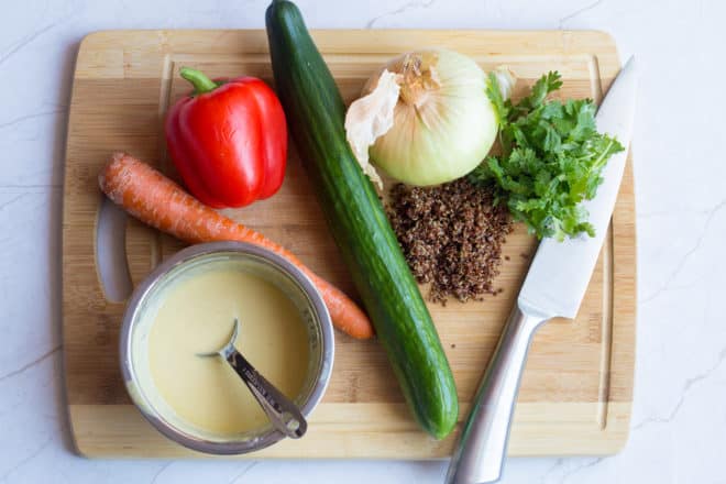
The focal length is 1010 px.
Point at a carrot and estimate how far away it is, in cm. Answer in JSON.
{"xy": [208, 228], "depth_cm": 68.1}
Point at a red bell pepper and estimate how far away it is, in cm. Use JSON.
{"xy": [228, 140], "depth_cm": 64.7}
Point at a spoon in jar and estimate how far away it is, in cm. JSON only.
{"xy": [263, 391], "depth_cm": 61.0}
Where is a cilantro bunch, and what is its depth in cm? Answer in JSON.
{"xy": [546, 157], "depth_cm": 66.9}
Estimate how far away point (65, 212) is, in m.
0.696
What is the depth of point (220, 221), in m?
0.683
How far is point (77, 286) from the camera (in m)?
0.693
